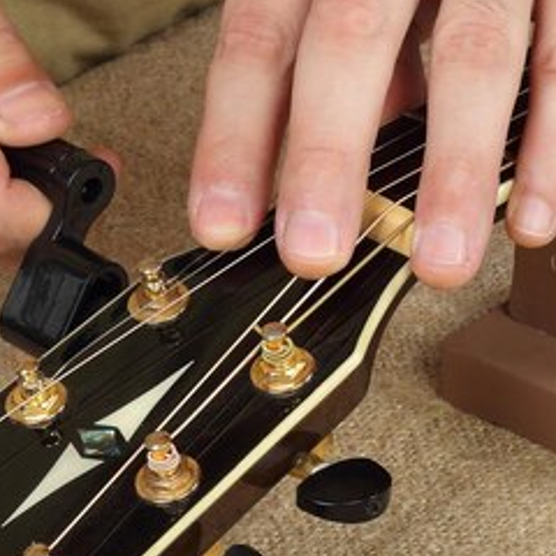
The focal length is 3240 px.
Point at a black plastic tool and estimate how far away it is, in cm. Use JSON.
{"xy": [61, 246], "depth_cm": 92.5}
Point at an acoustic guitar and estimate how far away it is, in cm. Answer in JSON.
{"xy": [202, 415], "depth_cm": 87.5}
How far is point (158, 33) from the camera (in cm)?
125.8
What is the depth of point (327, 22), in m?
0.903
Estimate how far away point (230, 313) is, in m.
0.904
